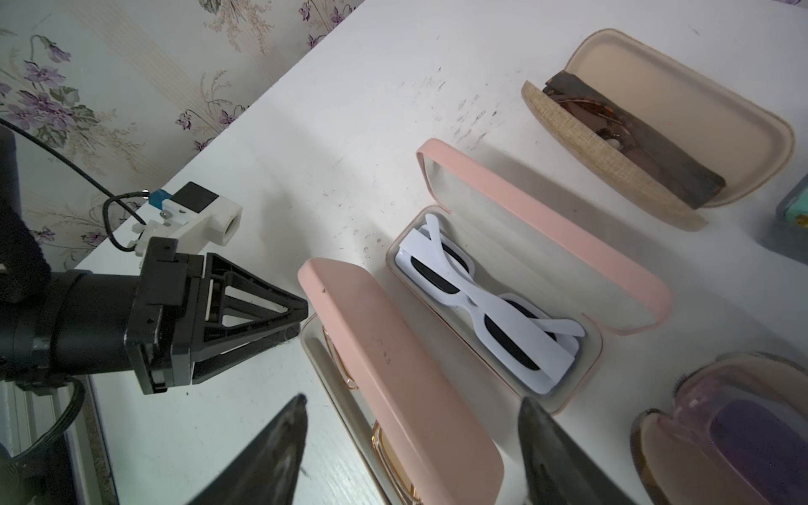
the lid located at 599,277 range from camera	6.0 in
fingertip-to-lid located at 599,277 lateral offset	4.1 in right
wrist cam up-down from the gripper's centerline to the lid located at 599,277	0.3 in up
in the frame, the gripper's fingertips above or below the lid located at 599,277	below
